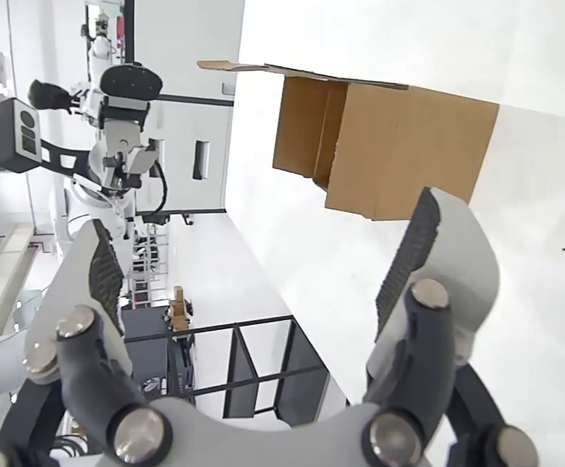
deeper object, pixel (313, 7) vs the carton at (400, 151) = pixel (313, 7)
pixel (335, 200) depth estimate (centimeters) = 19.9
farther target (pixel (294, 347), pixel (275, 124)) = pixel (294, 347)
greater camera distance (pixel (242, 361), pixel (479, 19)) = pixel (242, 361)
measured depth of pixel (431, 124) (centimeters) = 19.5
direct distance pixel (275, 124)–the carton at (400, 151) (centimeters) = 35.9
